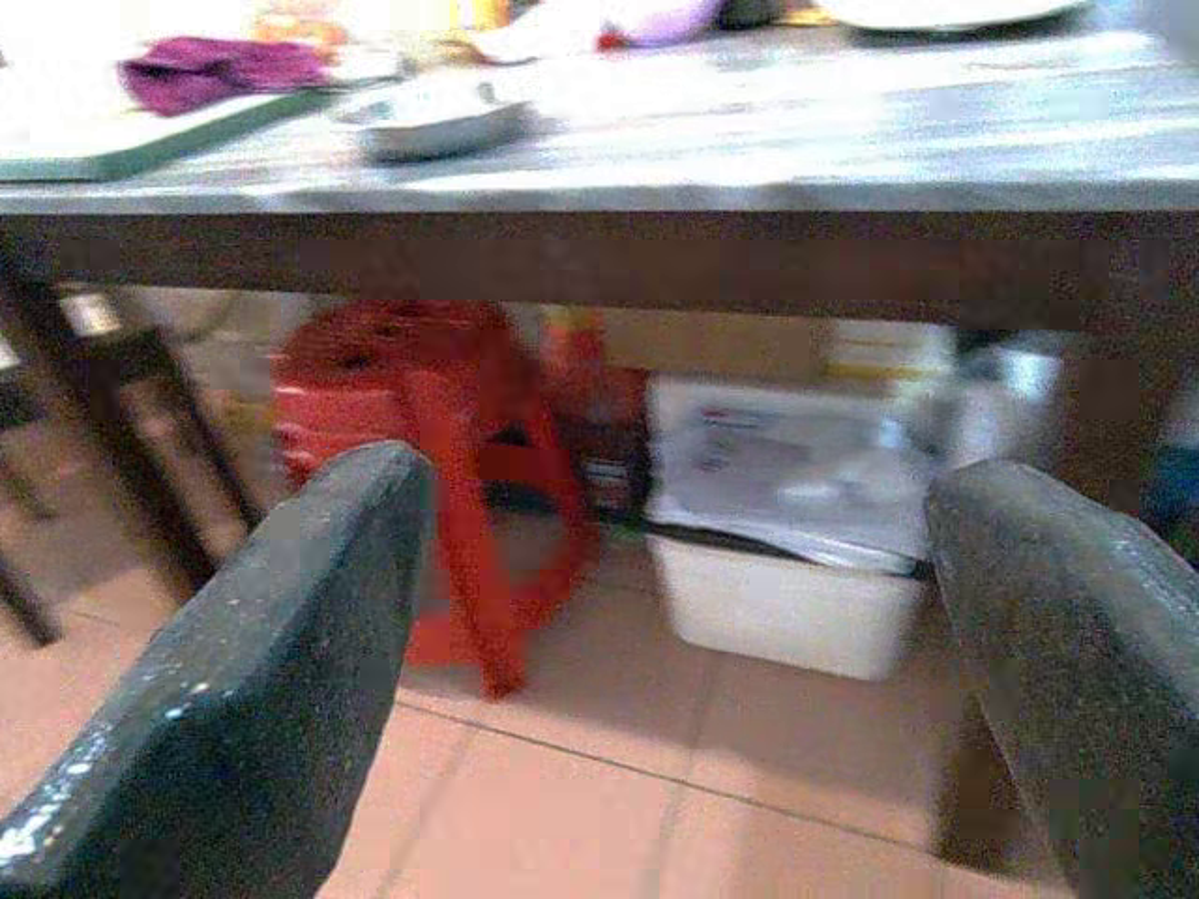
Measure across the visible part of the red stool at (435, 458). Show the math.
Actual span ≈ 48.5 cm
Edge pixels: (343, 308), (537, 626)
Span in pixels = √((537 − 343)² + (626 − 308)²) = 373 px
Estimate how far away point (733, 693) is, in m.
0.963
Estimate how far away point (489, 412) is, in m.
0.876
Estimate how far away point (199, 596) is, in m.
0.065
